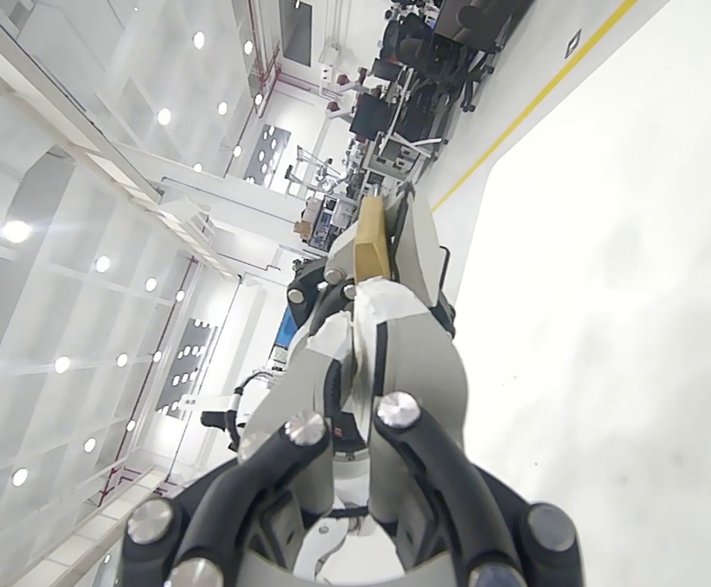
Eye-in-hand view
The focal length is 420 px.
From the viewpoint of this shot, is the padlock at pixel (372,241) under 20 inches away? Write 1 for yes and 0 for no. 1
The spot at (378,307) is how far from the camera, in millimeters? 136 millimeters
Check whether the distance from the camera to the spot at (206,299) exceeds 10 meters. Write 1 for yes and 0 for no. 0
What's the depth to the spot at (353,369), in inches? 5.5 inches
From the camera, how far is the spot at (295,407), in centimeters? 11.3 centimeters
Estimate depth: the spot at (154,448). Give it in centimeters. 702.5 centimeters
